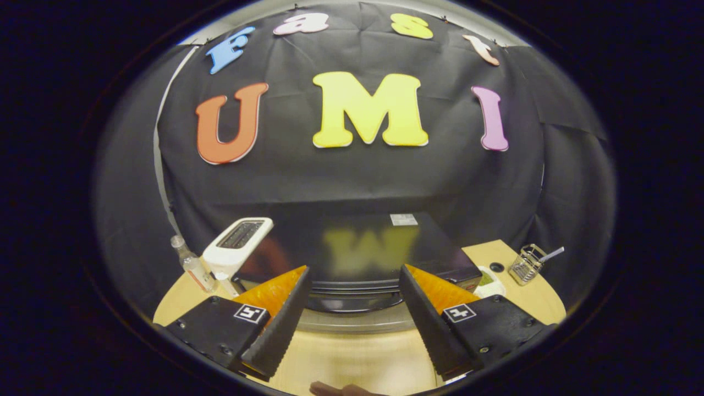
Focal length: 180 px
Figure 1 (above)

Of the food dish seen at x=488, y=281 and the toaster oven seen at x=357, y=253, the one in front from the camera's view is the toaster oven.
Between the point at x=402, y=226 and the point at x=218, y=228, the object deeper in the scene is the point at x=218, y=228.
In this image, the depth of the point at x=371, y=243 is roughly 10 inches.
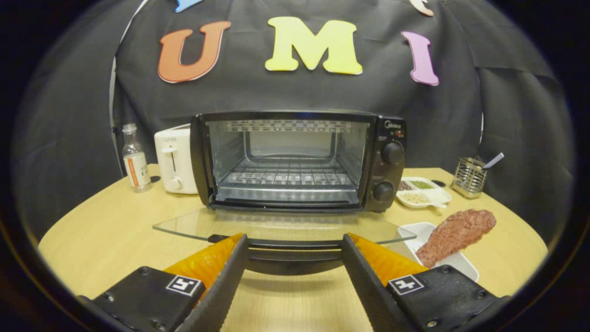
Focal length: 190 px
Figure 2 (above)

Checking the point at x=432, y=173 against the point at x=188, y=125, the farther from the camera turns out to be the point at x=432, y=173.
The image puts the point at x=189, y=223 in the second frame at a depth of 11 inches.
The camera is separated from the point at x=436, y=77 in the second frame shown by 22 inches.
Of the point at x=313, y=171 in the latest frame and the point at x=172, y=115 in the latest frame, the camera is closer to the point at x=313, y=171 in the latest frame.
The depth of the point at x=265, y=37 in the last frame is 21 inches.
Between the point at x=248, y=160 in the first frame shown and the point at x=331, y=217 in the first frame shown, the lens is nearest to the point at x=331, y=217 in the first frame shown.
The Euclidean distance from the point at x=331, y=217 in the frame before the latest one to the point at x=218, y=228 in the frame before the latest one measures 20 inches.
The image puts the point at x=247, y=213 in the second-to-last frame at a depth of 20 inches.
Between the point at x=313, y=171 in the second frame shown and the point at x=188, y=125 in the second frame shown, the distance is 15 inches.
